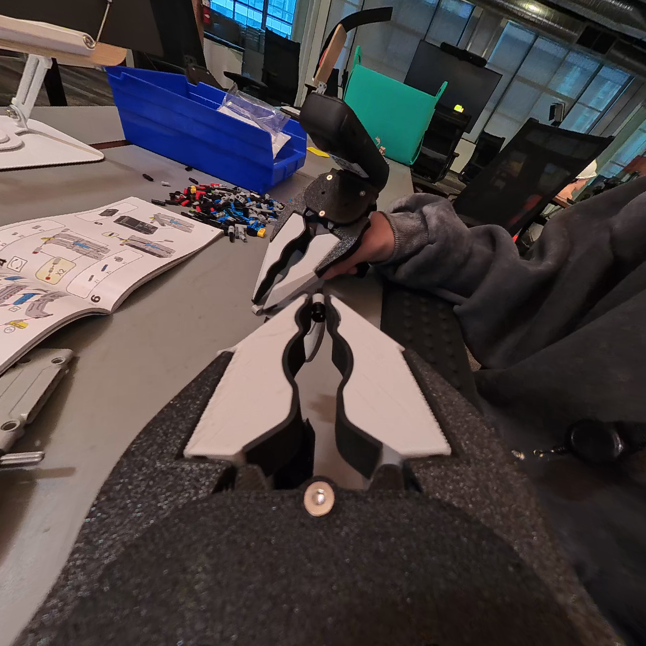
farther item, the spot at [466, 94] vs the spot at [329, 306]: the spot at [466, 94]
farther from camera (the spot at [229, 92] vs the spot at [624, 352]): the spot at [229, 92]
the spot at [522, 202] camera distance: 106.3 cm
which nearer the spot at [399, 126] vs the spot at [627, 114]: the spot at [399, 126]
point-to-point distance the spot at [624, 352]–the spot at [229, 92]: 73.0 cm
